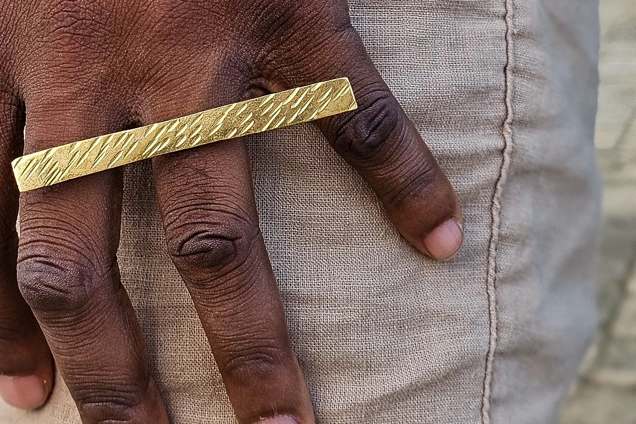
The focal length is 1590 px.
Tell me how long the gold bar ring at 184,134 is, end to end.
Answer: Around 7.0 cm.
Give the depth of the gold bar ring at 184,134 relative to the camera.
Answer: Around 31.8 cm.
